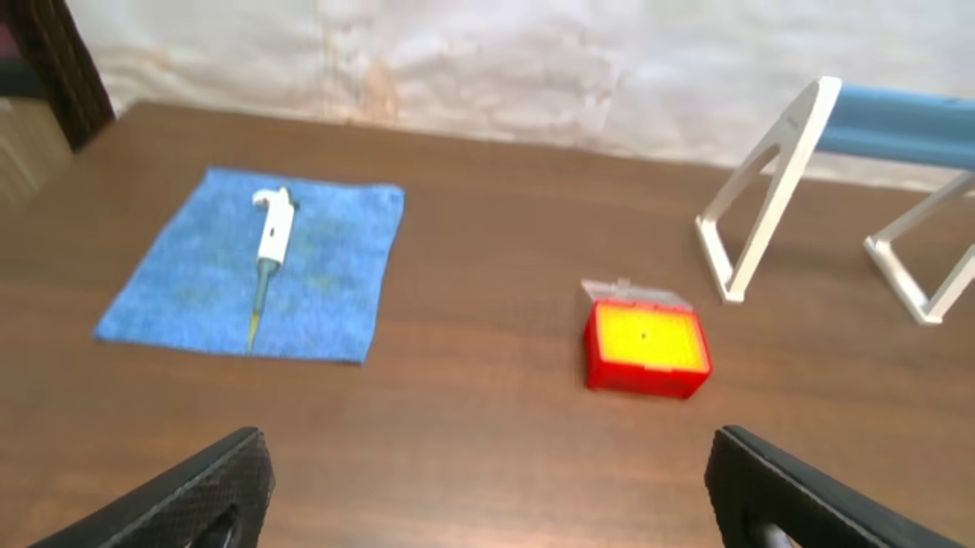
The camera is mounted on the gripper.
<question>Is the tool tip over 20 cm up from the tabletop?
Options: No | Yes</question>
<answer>Yes</answer>
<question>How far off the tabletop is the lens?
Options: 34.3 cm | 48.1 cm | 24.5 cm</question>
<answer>48.1 cm</answer>
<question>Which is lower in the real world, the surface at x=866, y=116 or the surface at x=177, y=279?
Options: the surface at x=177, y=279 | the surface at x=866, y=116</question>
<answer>the surface at x=177, y=279</answer>
